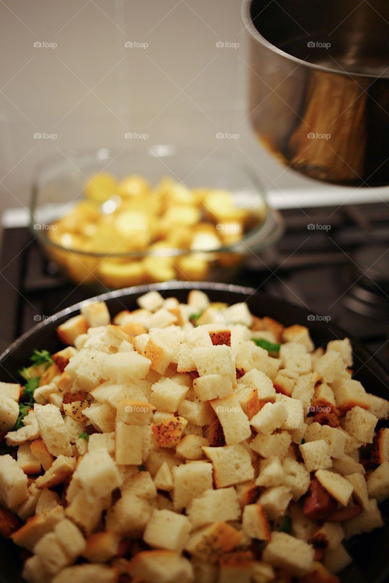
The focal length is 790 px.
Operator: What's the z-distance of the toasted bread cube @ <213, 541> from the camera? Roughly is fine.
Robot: 32cm
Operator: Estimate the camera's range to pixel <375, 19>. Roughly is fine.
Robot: 41cm
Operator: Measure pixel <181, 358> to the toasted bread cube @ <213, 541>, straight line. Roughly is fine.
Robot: 9cm
